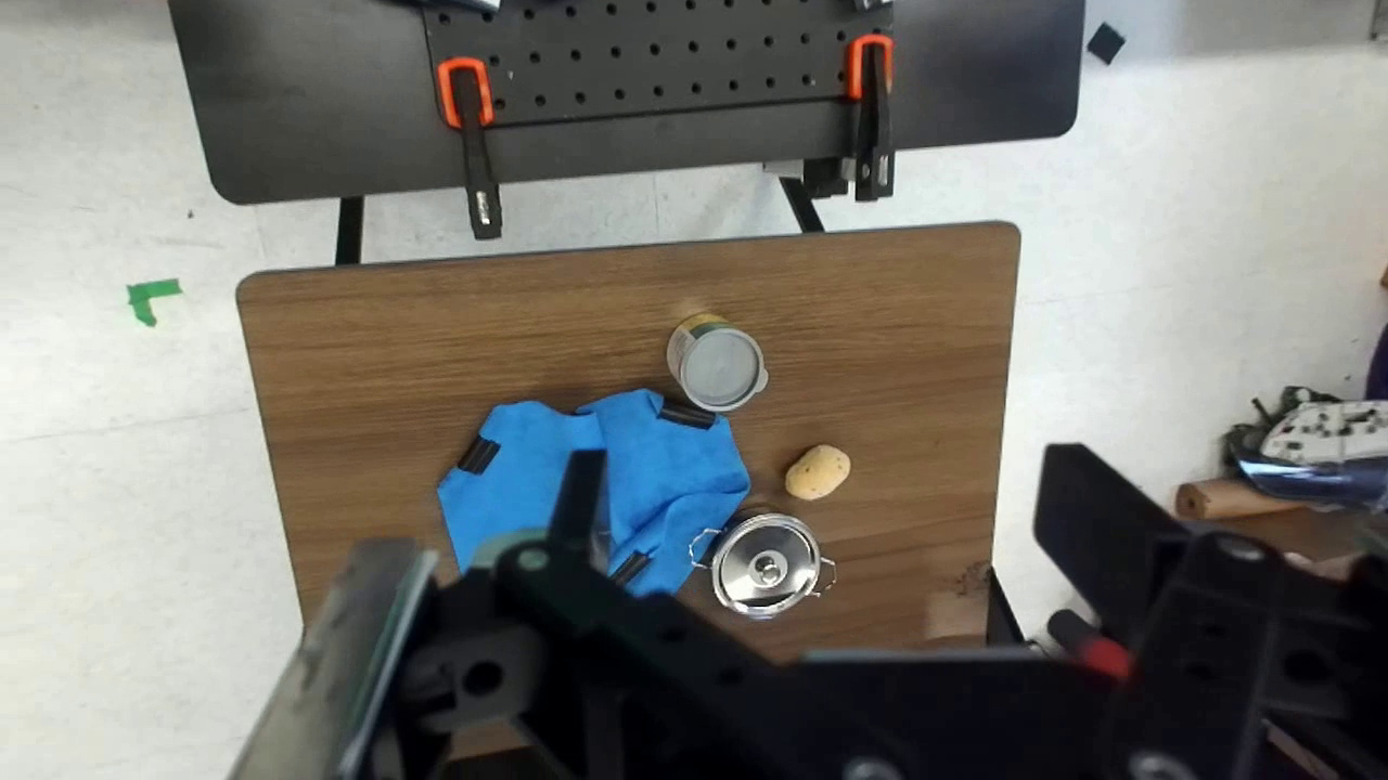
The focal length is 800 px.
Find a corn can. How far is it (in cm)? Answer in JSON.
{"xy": [719, 365], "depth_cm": 62.8}
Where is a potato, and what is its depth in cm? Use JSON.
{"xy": [818, 471], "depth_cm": 71.5}
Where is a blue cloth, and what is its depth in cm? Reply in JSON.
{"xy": [660, 477], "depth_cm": 69.9}
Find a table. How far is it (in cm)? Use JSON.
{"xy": [455, 324], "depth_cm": 62.6}
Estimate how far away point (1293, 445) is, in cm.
191.9
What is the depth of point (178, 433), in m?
1.244
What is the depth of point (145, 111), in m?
1.107
